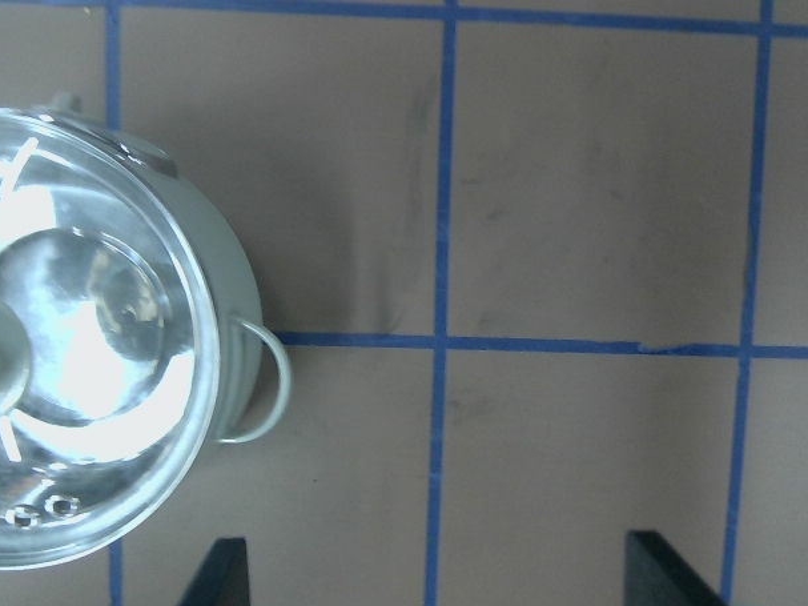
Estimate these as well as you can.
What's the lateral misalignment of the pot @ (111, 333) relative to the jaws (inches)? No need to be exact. left 7
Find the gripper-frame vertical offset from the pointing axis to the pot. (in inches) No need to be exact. up 1
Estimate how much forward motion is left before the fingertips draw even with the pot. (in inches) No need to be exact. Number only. 9
